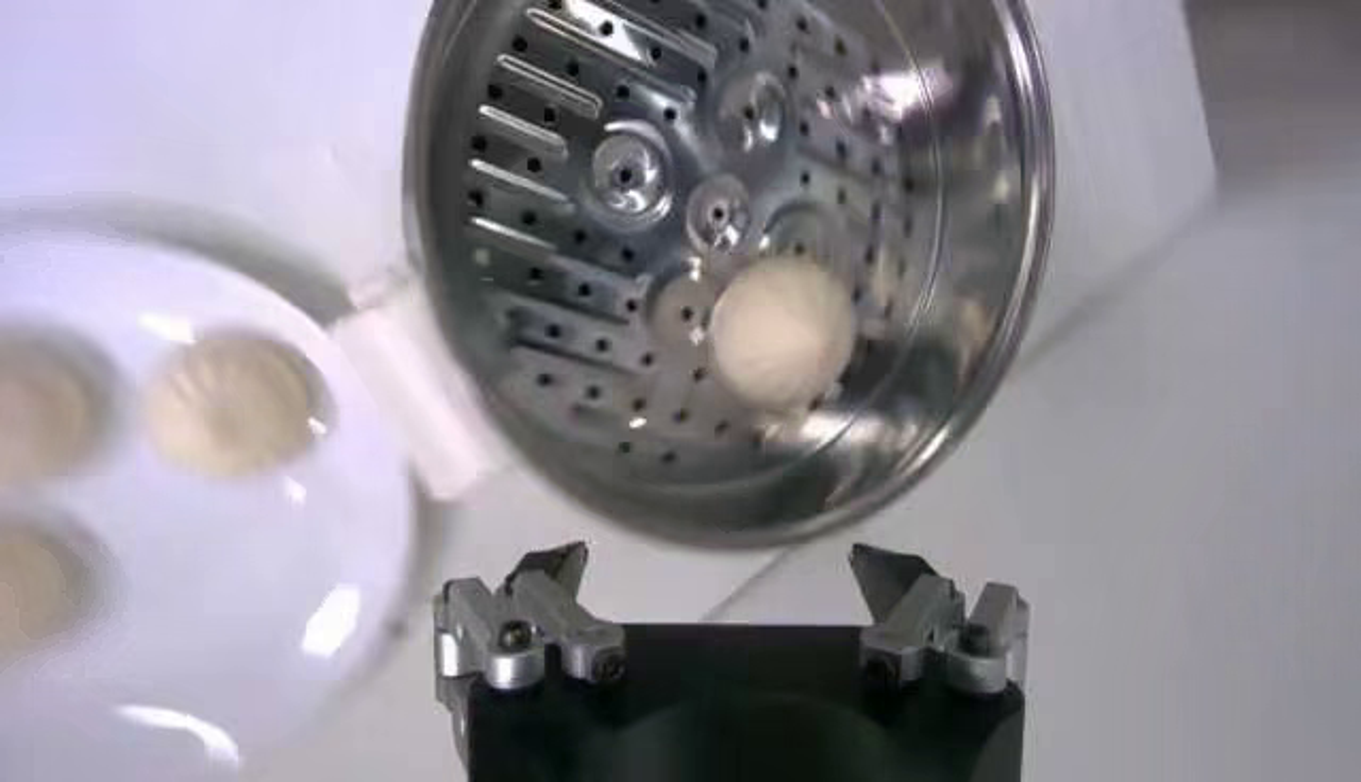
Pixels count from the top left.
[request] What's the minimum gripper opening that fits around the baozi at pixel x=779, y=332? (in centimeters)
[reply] I'd estimate 7.1 cm.
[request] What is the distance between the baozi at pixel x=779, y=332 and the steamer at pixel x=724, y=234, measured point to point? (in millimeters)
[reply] 62 mm or so.
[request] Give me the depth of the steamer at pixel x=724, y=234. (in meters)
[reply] Roughly 0.353 m from the viewpoint.
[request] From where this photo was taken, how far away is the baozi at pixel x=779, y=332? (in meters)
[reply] The baozi at pixel x=779, y=332 sits about 0.329 m away.
